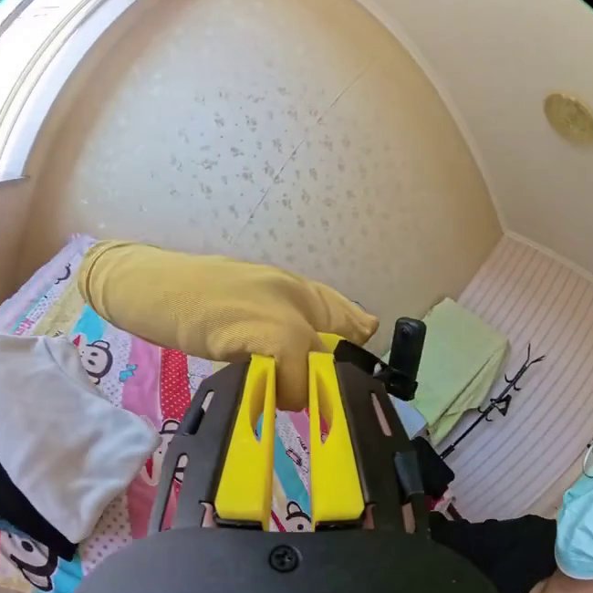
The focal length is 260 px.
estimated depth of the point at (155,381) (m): 0.65
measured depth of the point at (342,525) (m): 0.05
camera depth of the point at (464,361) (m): 1.98
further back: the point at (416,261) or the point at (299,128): point at (416,261)
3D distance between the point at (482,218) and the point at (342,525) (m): 2.95
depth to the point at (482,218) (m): 2.18
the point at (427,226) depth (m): 1.97
